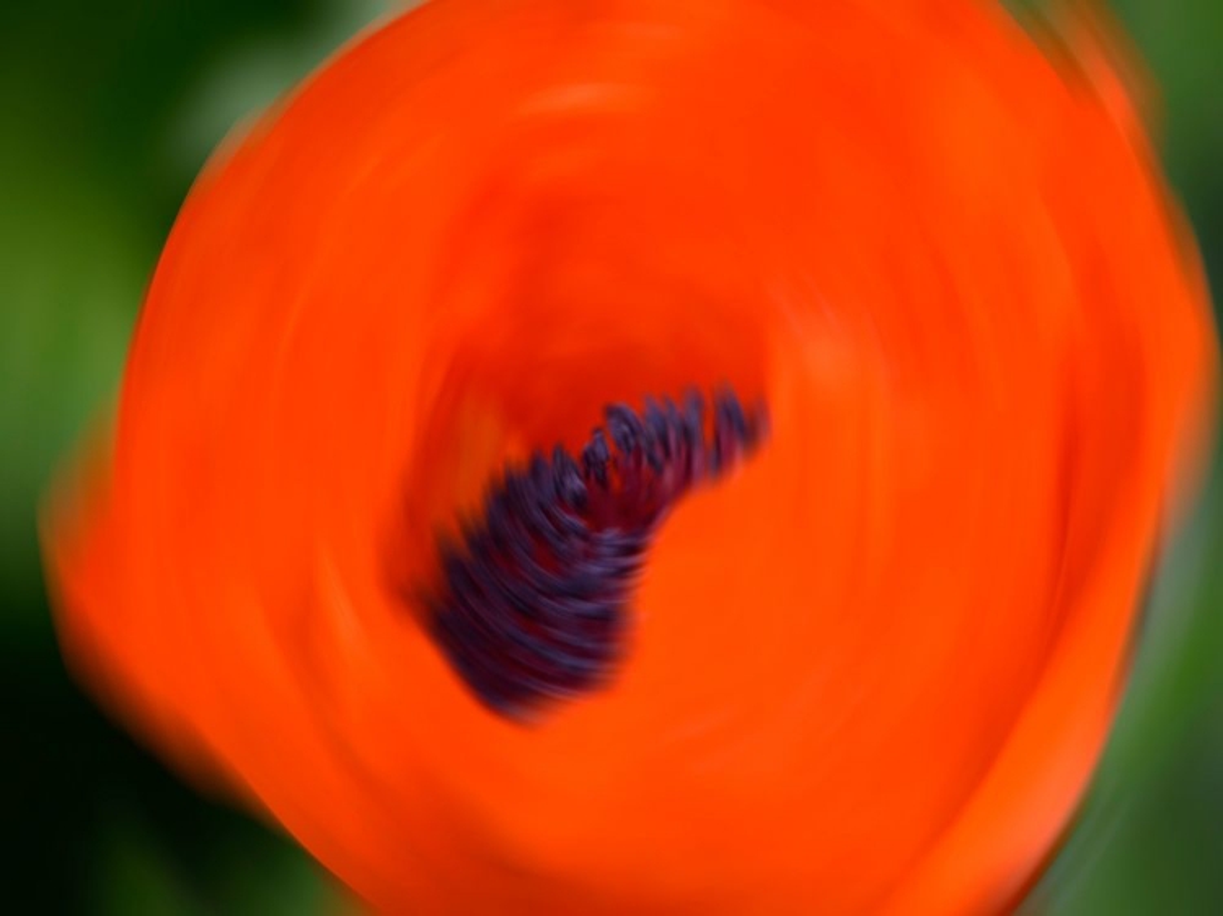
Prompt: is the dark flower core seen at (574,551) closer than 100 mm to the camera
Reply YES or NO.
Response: NO

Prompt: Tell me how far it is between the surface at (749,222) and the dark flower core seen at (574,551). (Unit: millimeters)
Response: The surface at (749,222) and the dark flower core seen at (574,551) sit about 33 mm from each other.

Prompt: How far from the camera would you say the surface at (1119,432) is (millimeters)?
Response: The range from the camera to the surface at (1119,432) is 152 mm.

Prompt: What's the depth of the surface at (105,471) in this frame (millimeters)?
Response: The camera is separated from the surface at (105,471) by 164 mm.

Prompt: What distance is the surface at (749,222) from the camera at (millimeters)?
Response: From where the picture was taken, the surface at (749,222) is about 162 mm away.

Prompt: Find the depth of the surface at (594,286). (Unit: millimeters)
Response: From the viewpoint of this photo, the surface at (594,286) is 166 mm away.

